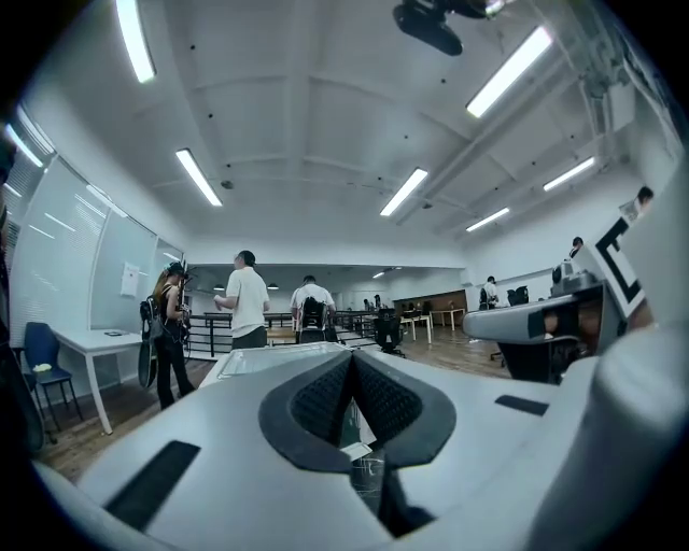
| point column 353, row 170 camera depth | 2.9 metres. |
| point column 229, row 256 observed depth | 3.0 metres. |
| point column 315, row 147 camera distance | 2.4 metres. |
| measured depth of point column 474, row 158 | 2.1 metres. |
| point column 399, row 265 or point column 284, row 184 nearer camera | Point column 284, row 184. |
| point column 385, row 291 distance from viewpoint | 5.0 metres. |
